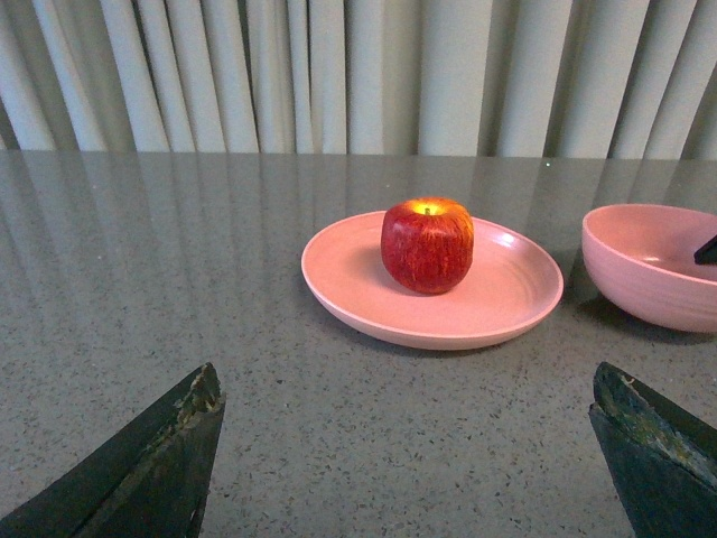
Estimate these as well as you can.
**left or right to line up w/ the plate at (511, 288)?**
Right.

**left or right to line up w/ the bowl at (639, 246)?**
Right.

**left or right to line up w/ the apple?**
Right.

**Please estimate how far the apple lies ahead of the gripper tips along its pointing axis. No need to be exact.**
20 centimetres.

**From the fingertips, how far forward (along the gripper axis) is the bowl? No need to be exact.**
26 centimetres.

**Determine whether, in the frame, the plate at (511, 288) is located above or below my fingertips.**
Above.

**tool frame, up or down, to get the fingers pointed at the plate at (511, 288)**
Down.

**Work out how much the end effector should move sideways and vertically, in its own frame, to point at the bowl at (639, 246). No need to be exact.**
Right by 23 centimetres / down by 10 centimetres.

